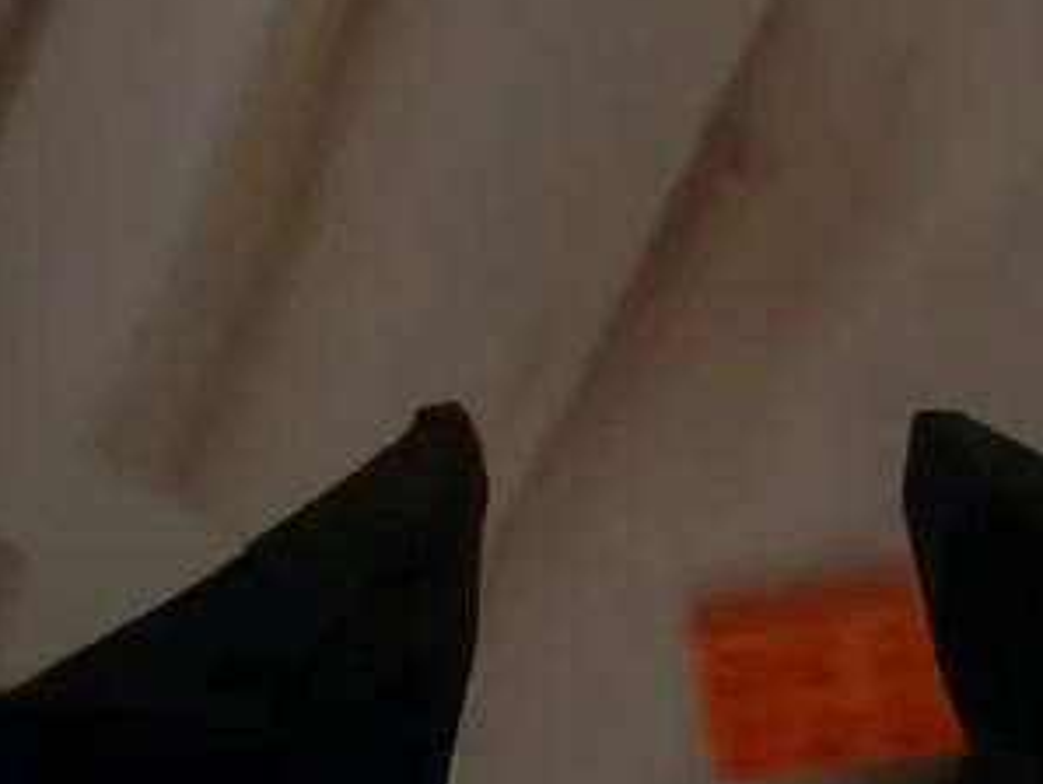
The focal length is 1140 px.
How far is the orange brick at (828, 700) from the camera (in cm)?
23.1
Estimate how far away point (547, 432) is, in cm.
24.7
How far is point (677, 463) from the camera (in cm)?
24.5
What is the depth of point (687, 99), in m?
0.23
